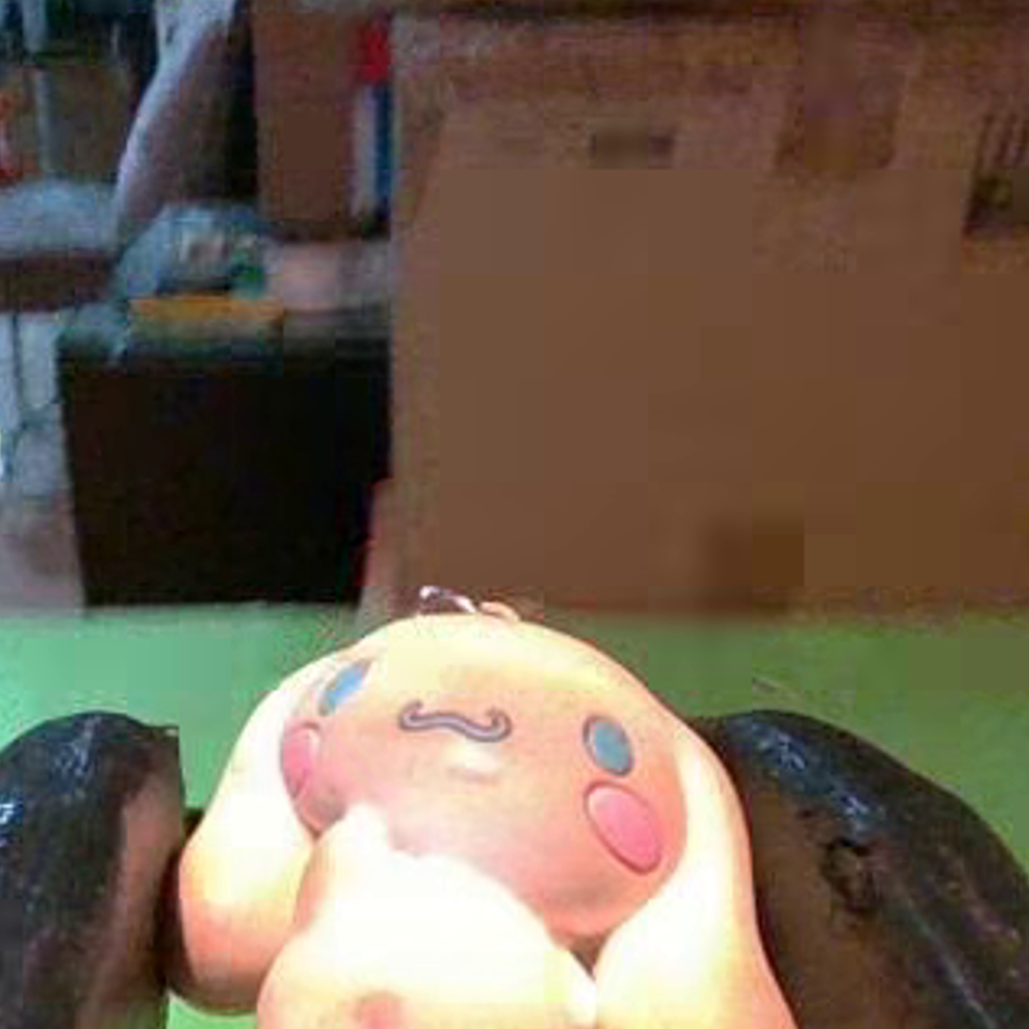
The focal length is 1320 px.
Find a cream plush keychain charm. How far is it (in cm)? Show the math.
Pixel: (470, 858)
Opposite edges: (183, 996), (746, 842)
Size in pixels = √((746 - 183)² + (996 - 842)²) = 584 px
True size ≈ 3.8 cm
Depth = focal length × true size / size in pixels = 1320 × 3.8 / 584 = 8.6 cm
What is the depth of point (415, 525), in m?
0.605
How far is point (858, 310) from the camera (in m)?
0.547
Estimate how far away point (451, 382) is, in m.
0.570
